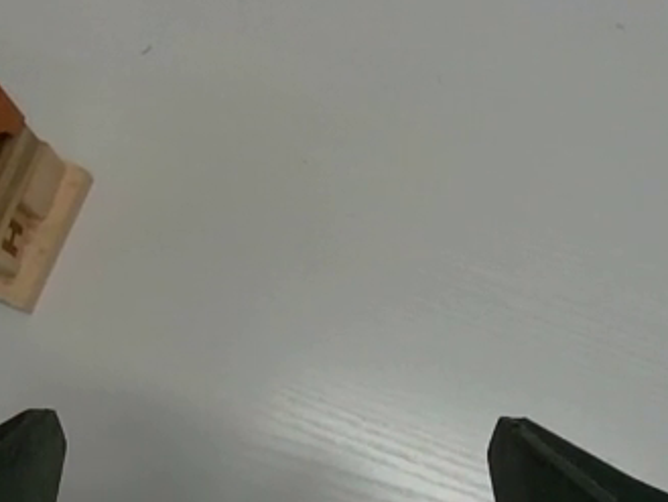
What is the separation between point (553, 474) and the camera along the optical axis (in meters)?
0.113

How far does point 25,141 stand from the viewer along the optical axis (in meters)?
0.336

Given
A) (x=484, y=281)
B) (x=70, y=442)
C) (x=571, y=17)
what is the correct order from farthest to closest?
1. (x=571, y=17)
2. (x=484, y=281)
3. (x=70, y=442)

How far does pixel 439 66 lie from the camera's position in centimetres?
41.9

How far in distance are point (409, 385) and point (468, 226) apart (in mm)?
83

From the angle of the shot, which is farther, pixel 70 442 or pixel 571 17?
pixel 571 17

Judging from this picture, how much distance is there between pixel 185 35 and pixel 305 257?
134mm

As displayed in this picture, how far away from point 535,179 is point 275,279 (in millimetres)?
137

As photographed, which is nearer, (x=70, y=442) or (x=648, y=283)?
(x=70, y=442)

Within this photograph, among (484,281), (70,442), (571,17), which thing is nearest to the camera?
(70,442)

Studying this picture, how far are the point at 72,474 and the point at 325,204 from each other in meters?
0.177

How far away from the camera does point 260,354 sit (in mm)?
376

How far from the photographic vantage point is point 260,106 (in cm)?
41.0

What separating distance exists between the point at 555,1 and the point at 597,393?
0.203m

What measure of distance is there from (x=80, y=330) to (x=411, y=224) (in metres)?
0.168

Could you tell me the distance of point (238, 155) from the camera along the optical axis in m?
0.403

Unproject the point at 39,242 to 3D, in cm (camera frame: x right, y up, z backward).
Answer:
(-14.0, 0.4, -37.4)

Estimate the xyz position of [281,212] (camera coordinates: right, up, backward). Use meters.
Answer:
(-0.026, 0.018, -0.396)

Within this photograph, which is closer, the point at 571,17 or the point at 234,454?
the point at 234,454

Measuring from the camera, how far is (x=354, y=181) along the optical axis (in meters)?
0.401

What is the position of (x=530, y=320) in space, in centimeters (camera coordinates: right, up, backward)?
(9.3, -3.3, -38.6)

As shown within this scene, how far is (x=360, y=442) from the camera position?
0.367 metres

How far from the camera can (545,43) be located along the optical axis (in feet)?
1.394
